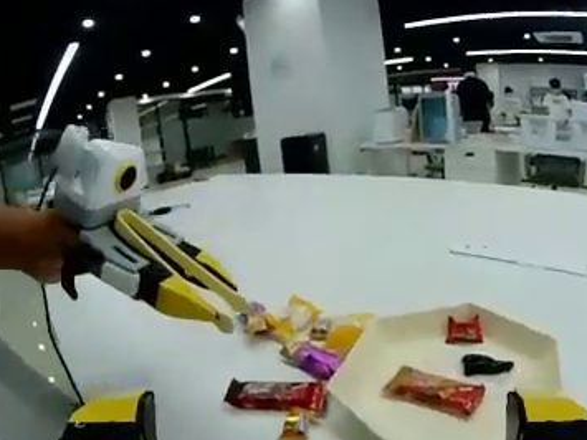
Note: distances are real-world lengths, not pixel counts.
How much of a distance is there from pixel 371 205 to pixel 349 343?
645 millimetres

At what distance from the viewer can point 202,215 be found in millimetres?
1120

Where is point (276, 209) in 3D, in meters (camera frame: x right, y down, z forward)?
(-0.051, -0.033, 1.061)

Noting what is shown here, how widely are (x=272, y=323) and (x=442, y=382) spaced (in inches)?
8.53

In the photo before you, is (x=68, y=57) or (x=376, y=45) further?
(x=68, y=57)

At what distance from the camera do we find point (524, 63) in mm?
4910

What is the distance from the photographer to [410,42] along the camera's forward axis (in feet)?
17.824

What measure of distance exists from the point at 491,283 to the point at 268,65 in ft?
10.876

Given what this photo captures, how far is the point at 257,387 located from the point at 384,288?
10.03 inches

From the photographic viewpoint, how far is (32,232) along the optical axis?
255mm

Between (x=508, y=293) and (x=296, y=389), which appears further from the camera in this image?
(x=508, y=293)

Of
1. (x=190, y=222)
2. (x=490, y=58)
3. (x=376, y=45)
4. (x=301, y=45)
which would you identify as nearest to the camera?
(x=190, y=222)

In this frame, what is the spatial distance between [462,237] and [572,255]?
8.96 inches

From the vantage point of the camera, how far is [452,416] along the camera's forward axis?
0.774ft

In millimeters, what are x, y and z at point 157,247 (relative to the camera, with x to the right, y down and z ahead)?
(-124, 23, 302)

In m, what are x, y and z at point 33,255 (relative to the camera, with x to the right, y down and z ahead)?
(-0.242, 0.028, 0.256)

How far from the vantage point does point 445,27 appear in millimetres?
4823

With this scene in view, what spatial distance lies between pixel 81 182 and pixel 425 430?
1.130 ft

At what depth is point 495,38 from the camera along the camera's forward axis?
4831 mm

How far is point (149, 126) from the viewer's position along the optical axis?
5635 millimetres

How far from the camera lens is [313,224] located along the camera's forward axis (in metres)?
0.846

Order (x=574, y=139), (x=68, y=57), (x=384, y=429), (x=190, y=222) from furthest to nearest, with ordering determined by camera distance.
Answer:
(x=68, y=57), (x=574, y=139), (x=190, y=222), (x=384, y=429)

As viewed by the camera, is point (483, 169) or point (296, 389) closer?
point (296, 389)
